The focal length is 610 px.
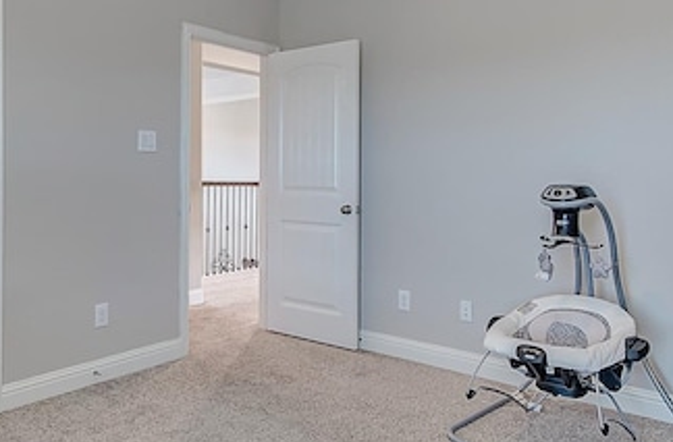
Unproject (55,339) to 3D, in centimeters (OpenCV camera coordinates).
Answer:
(-143, 59, 308)

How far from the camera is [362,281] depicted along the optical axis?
4.00 metres

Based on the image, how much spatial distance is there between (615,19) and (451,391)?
6.69 feet

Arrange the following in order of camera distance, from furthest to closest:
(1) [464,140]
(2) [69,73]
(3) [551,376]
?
(1) [464,140] > (2) [69,73] > (3) [551,376]

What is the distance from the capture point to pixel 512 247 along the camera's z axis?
343 cm

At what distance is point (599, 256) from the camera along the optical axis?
10.4 ft

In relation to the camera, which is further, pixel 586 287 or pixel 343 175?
pixel 343 175

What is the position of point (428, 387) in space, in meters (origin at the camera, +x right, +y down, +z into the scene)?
(0.47, 0.85, 3.40)

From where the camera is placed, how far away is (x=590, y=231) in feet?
10.5

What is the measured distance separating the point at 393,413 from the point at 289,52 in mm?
2345

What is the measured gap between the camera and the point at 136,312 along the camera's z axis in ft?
11.4

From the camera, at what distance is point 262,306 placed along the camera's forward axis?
14.5 ft

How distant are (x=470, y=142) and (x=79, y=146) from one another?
84.3 inches

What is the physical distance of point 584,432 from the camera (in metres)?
2.94

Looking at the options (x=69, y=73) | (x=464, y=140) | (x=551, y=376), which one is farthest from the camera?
(x=464, y=140)

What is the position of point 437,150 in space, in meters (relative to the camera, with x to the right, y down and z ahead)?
(0.58, -0.43, 3.65)

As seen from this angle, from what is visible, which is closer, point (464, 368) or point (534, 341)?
point (534, 341)

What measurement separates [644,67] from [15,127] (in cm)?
302

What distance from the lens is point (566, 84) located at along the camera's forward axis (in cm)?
321

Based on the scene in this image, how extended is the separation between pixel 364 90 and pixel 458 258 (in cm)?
119

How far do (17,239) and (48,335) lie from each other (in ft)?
1.71

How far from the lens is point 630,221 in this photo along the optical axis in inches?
122
